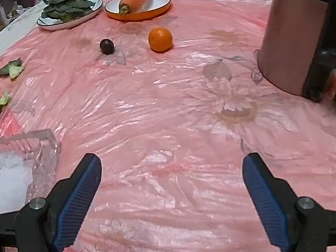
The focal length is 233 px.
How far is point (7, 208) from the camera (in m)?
0.195
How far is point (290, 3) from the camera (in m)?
0.269
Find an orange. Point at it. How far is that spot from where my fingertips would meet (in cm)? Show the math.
Where the fingertips would meet: pixel (173, 158), depth ≈ 12.9 cm
Orange: pixel (159, 39), depth ≈ 39.7 cm
Ahead = object depth - fingertip depth = 39.7 - 12.9 = 26.8 cm
Right of the fingertips ≈ -2.1 cm
Down from the fingertips ≈ -13.2 cm
Straight-line distance = sqrt(ahead^2 + right^2 + down^2) = sqrt(26.8^2 + (-2.1)^2 + (-13.2)^2) = 29.9 cm
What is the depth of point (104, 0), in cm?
62.2
